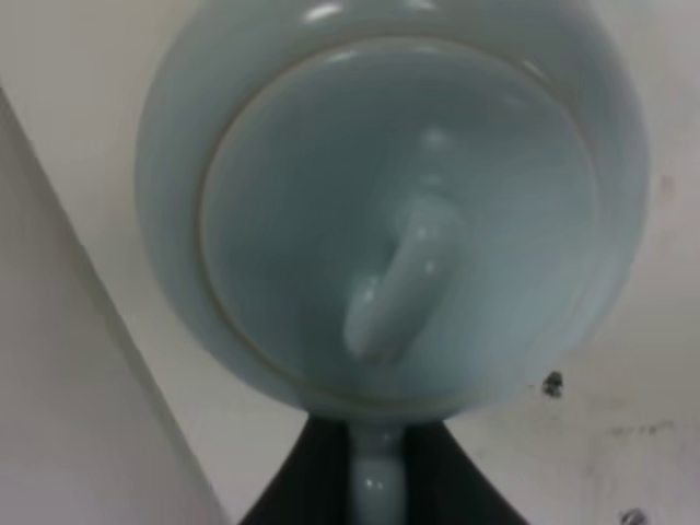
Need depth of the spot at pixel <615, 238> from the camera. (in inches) About 8.9 in.
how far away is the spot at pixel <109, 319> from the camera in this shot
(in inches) Looks like 13.3 in.
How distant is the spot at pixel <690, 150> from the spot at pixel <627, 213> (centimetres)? About 2.7 cm, straight-line.
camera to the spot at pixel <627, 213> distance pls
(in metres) It's roughly 0.225 m from the lens.
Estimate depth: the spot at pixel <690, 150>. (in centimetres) Looks like 21.3 cm.
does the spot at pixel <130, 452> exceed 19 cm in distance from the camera Yes.
